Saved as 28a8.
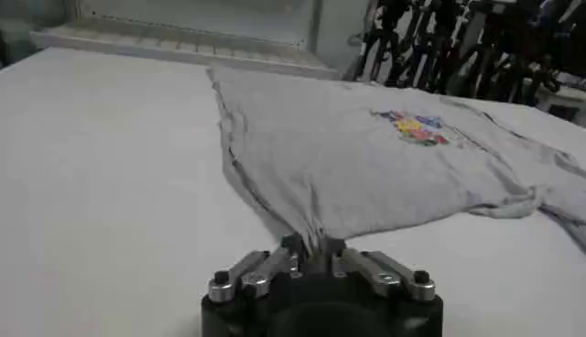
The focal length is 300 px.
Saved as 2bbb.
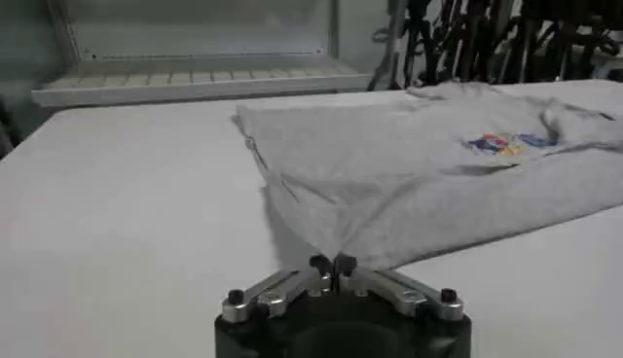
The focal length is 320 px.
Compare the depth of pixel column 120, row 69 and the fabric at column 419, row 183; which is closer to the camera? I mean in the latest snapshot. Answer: The fabric at column 419, row 183
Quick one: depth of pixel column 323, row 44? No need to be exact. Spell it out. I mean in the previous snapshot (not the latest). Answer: One hundred forty-four centimetres
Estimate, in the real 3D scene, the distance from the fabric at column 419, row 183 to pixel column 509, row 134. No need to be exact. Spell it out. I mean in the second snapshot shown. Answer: Twenty-four centimetres
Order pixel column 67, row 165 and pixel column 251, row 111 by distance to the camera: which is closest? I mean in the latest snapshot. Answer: Pixel column 67, row 165
